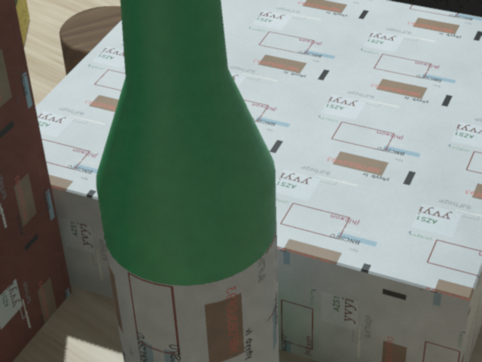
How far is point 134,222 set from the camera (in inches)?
12.78

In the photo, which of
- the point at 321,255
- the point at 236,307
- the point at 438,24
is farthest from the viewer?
the point at 438,24

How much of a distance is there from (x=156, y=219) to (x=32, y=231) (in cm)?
14.4

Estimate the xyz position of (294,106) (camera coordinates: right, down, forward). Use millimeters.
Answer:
(26, -36, 500)

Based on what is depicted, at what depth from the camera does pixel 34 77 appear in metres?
0.643

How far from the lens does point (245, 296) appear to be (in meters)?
0.349

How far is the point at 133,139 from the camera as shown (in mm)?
316

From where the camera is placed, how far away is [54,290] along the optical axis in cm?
48.1

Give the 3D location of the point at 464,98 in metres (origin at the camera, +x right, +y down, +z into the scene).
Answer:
(0.108, -0.040, 0.501)

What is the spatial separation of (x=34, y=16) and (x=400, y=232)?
14.46 inches

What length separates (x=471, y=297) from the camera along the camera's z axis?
40.0 cm

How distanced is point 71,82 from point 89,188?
87 mm

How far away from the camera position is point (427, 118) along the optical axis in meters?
0.490

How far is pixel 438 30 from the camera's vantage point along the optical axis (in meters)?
0.550

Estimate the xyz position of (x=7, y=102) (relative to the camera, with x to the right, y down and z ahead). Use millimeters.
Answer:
(-92, -31, 409)

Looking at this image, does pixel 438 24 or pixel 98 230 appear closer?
pixel 98 230

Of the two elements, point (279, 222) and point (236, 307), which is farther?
point (279, 222)

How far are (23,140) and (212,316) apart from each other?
0.128 metres

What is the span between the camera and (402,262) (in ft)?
1.362

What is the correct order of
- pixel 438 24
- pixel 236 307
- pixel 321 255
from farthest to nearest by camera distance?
pixel 438 24
pixel 321 255
pixel 236 307

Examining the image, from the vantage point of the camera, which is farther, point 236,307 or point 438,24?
point 438,24

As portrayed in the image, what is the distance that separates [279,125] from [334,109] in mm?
29

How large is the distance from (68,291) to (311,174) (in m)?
0.131
